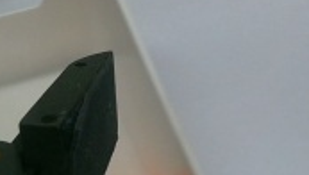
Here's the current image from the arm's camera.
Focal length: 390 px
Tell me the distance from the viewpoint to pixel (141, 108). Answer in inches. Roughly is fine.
7
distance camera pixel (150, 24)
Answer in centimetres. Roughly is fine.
29
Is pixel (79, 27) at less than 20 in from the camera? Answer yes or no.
yes
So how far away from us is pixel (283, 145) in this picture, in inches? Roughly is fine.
10
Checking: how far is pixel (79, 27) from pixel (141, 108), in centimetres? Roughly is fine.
8
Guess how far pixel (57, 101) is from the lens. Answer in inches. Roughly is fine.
3
